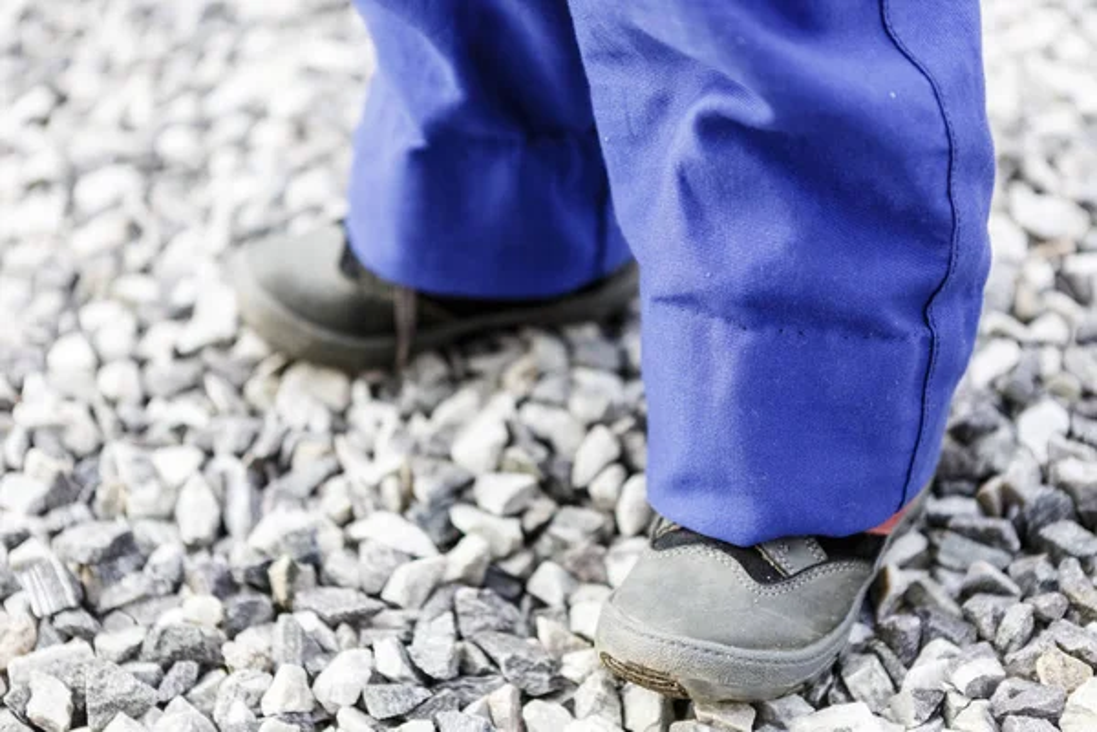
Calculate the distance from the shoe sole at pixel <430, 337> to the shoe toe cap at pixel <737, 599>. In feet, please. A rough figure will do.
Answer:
1
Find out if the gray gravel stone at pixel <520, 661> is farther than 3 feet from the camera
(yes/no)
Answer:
yes
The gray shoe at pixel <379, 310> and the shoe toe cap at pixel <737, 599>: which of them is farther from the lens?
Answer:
gray shoe
